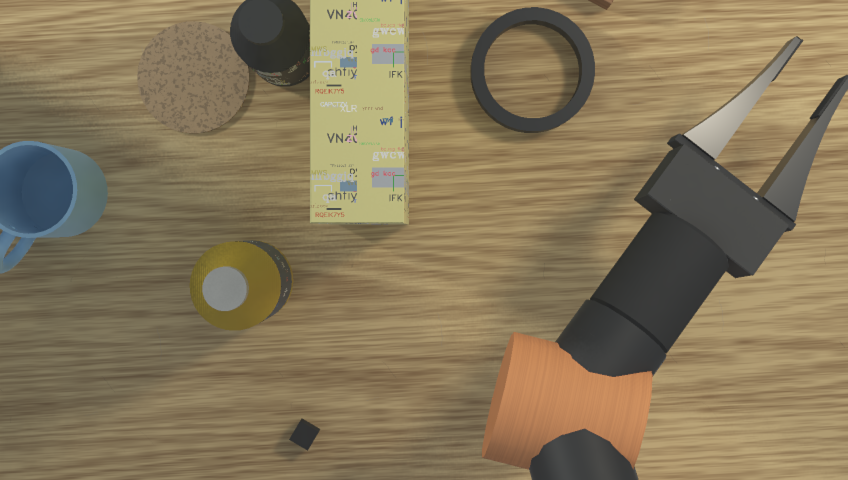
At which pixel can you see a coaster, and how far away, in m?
(192, 77), 1.182 m

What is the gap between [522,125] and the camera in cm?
116.2

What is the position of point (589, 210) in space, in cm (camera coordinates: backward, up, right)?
(-118.7, 2.3, 13.1)

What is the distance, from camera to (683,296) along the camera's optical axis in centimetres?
99.8

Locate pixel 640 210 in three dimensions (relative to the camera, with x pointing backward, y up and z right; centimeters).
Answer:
(-118.7, 2.3, 17.1)

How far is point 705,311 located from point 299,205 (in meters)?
0.332

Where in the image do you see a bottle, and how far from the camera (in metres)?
[273,40], 1.016 metres

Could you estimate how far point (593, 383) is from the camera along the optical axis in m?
0.976

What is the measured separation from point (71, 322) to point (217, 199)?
15.1 cm

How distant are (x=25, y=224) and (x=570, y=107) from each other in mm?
428

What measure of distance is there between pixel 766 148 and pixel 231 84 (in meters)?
0.425

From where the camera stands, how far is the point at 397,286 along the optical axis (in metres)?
1.187

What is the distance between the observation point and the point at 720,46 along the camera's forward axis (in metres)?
1.186

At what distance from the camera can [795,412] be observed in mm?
1188

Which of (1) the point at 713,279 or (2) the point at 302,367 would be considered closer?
(1) the point at 713,279

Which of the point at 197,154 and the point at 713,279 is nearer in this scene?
the point at 713,279

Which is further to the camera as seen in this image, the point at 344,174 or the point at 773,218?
the point at 773,218

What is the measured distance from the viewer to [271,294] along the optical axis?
1062 millimetres

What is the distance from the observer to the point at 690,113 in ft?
3.892
